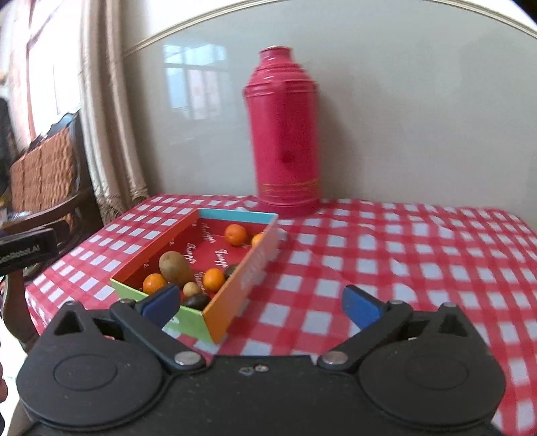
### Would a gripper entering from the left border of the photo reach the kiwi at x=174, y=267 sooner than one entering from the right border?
Yes.

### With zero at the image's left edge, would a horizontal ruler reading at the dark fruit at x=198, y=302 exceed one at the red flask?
No.

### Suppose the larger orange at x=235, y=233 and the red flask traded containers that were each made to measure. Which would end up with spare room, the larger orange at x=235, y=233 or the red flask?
The larger orange.

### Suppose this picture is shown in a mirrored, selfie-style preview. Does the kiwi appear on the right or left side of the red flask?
Right.

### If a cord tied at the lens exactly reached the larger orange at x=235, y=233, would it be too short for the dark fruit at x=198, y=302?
No.

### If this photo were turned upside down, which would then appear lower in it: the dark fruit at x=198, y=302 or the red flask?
The red flask.

